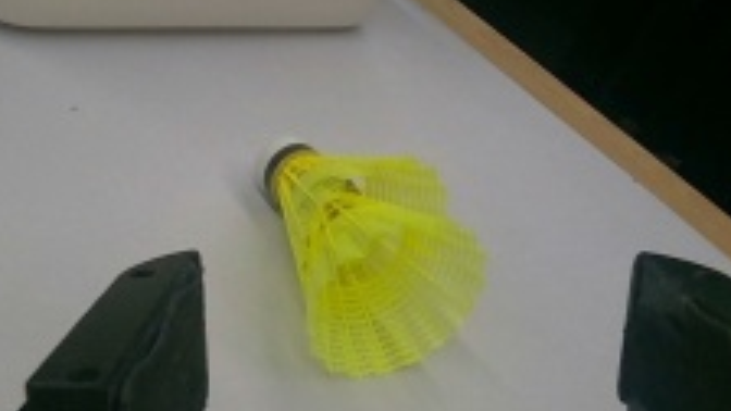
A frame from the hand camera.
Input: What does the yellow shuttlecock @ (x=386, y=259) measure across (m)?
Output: About 0.057 m
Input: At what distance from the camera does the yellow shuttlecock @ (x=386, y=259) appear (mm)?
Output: About 263 mm
